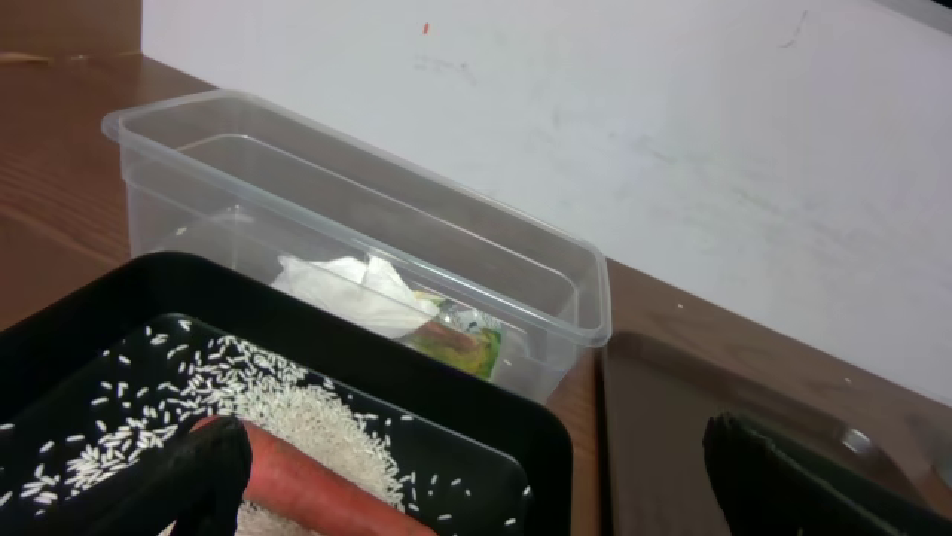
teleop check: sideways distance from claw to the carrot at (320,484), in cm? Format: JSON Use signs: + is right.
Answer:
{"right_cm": -7.0}
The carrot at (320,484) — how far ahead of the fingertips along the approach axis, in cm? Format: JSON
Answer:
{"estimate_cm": 8.0}
